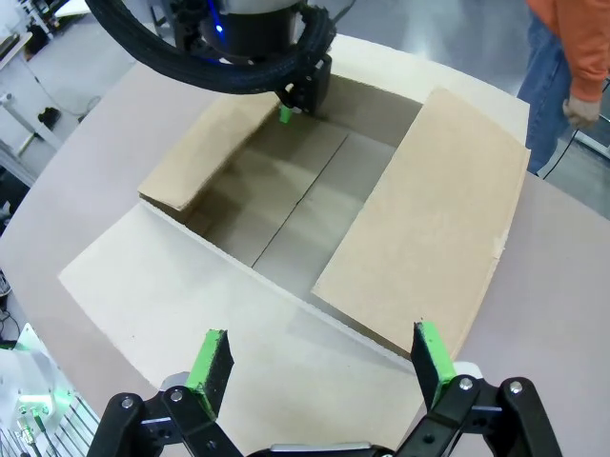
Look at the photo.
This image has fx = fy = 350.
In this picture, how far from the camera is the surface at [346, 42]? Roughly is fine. about 448 millimeters
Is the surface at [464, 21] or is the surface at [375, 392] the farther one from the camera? the surface at [464, 21]
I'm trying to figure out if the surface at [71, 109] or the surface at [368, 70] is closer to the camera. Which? the surface at [368, 70]
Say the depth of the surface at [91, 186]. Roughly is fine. about 520 millimeters
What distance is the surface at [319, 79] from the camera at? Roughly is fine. about 254 millimeters
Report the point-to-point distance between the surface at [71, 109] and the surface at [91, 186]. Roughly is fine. about 2474 millimeters
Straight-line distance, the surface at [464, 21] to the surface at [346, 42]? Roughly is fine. about 1838 millimeters
